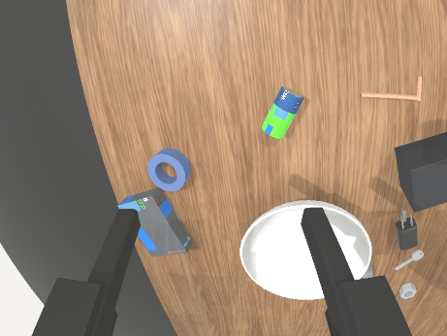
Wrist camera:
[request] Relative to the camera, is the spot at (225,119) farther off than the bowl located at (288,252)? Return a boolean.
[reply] False
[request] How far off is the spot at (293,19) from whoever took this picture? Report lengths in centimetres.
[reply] Roughly 24 centimetres from the viewpoint.
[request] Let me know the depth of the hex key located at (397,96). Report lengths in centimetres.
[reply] Maybe 24 centimetres.
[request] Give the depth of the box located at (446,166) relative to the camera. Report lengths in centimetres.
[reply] Approximately 20 centimetres.
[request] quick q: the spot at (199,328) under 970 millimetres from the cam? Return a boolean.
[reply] True
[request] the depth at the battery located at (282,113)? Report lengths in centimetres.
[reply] 26 centimetres.
